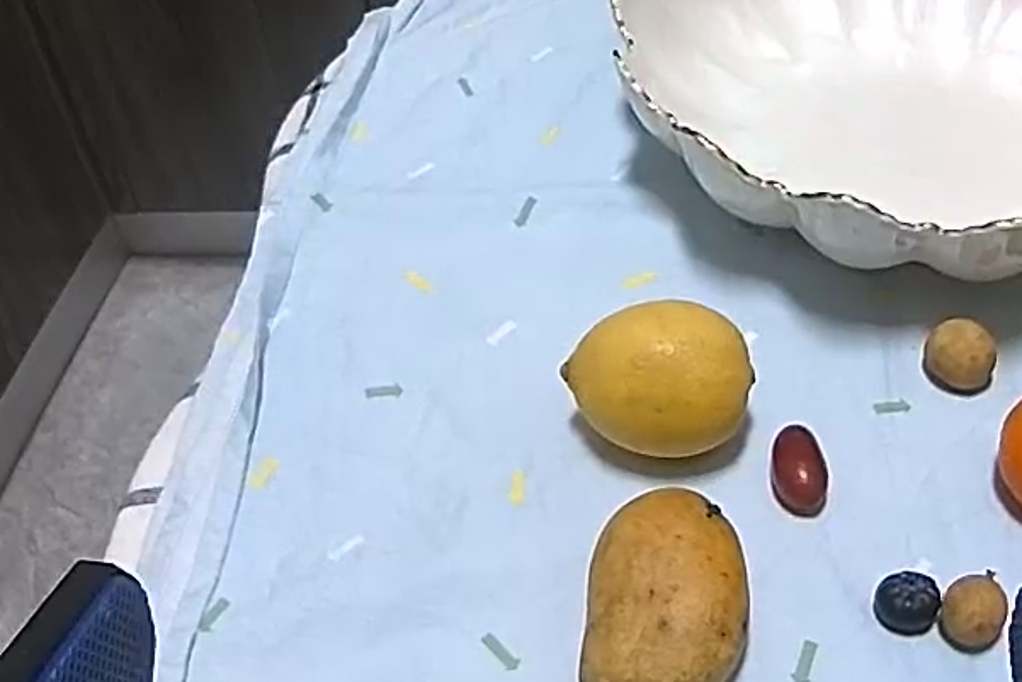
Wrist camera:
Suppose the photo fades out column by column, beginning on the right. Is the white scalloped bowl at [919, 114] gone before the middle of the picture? yes
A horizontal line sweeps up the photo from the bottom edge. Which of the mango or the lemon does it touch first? the mango
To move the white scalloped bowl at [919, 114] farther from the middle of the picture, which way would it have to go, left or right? right
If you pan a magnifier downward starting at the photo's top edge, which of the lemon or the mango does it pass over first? the lemon
